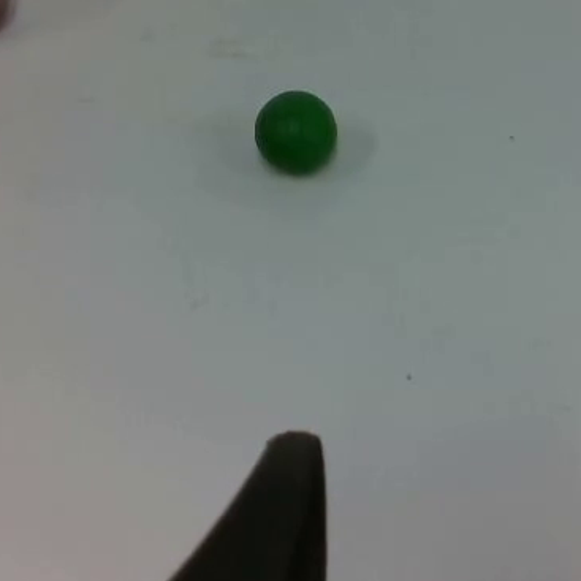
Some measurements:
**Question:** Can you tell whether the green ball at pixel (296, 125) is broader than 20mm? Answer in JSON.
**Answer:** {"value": true}

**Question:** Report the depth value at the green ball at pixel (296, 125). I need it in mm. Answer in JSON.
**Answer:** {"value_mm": 505}

